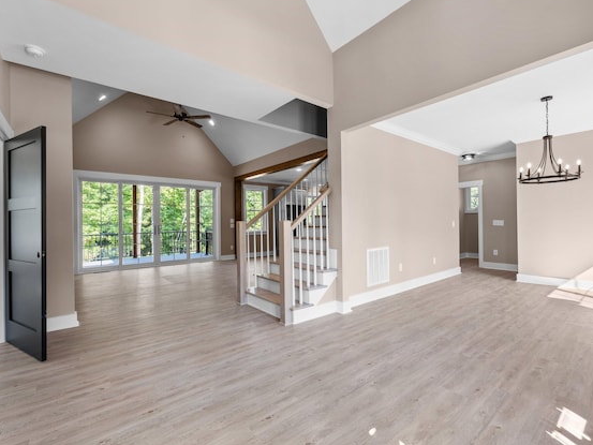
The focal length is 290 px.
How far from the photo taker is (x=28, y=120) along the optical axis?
3.16m

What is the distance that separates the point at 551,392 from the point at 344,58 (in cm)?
384

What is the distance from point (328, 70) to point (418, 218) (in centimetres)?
292

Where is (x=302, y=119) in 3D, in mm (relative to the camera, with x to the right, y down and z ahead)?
(118, -1689, 4824)

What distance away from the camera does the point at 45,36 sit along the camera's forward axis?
7.85 feet

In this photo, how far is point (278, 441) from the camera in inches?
64.1

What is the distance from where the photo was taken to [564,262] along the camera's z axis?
16.0 feet

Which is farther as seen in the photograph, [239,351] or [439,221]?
[439,221]

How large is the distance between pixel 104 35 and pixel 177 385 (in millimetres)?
2741

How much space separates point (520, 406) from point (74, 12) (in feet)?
13.2

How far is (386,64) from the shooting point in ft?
10.3

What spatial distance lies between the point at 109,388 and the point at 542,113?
5.85 meters

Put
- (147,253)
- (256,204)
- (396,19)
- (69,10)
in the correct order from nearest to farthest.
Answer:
(69,10) < (396,19) < (147,253) < (256,204)

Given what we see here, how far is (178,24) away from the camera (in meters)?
2.56

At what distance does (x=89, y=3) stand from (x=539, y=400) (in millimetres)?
4135

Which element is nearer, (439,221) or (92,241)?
(439,221)

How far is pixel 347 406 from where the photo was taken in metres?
1.90

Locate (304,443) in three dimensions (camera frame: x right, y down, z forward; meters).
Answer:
(0.05, 1.20, 1.60)

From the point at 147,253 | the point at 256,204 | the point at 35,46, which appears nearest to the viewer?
the point at 35,46

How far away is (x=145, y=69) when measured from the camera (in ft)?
9.32

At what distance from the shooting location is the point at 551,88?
3.29 m

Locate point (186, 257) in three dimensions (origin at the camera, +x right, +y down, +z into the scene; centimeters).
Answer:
(-314, 101, 859)
